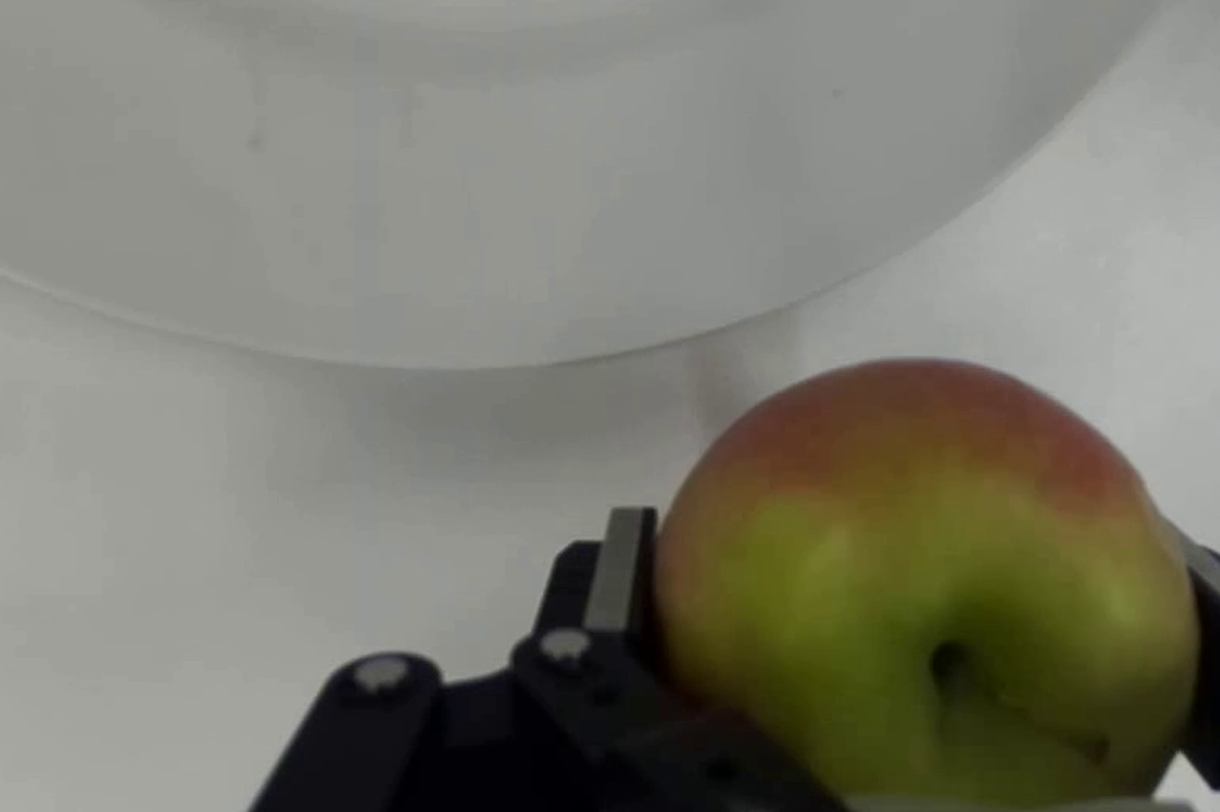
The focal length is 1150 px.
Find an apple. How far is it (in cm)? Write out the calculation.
Pixel: (923, 586)
Edge pixels: (655, 562), (1192, 598)
Span in pixels = √((1192 − 655)² + (598 − 562)²) = 538 px
Real span ≈ 6.2 cm
Distance = focal length × real span ÷ span in pixels = 1150 × 6.2 ÷ 538 = 13.3 cm
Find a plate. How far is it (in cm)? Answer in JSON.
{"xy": [377, 114], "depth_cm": 17.6}
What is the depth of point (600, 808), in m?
0.108
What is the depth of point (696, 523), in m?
0.136
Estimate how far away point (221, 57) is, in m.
0.169
